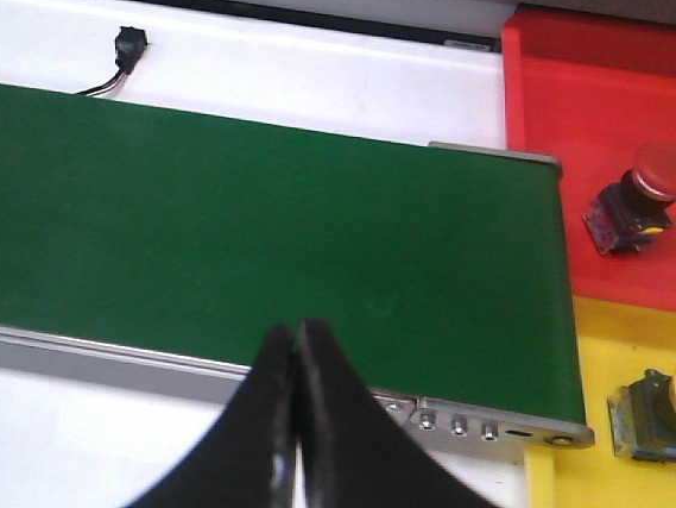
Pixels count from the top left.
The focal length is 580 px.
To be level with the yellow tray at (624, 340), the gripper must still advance 0.21 m.
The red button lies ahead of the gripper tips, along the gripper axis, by 0.23 m.
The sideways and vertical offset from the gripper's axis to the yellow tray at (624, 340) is 0.19 m right and 0.13 m down.
